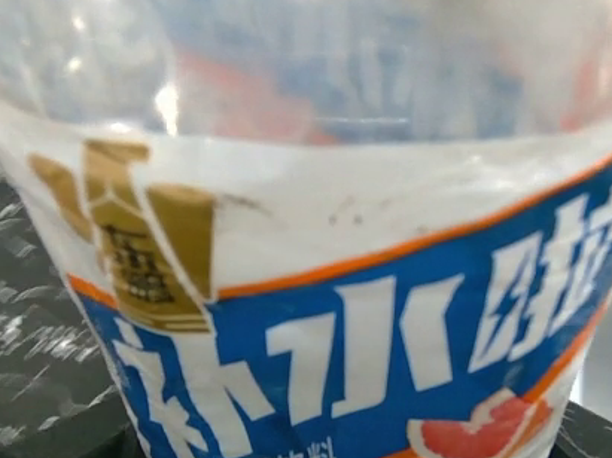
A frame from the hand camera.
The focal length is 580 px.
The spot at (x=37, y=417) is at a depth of 53.0 cm.
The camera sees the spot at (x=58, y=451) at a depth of 7.9 cm.
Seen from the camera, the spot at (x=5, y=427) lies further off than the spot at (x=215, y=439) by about 45.9 cm.
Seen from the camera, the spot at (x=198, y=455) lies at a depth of 7.4 cm.
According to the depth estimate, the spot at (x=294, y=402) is 6.4 cm from the camera.
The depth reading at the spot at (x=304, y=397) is 6.3 cm.
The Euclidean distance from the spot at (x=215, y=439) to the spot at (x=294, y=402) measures 1.4 cm.
